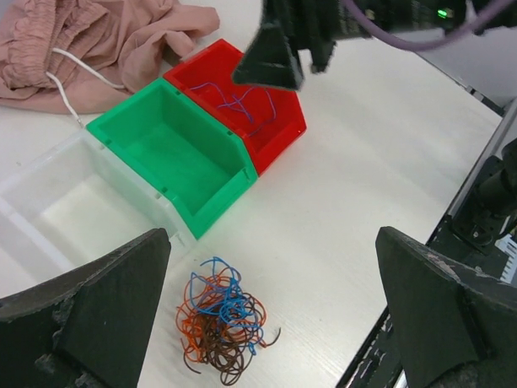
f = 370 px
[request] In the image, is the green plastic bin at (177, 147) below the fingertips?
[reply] No.
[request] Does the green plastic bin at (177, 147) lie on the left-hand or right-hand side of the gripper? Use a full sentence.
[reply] The green plastic bin at (177, 147) lies to the gripper's left.
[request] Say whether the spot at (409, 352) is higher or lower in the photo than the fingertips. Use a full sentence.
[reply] In the photo, the spot at (409, 352) appears lower than the fingertips.
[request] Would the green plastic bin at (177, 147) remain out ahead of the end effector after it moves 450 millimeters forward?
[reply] No
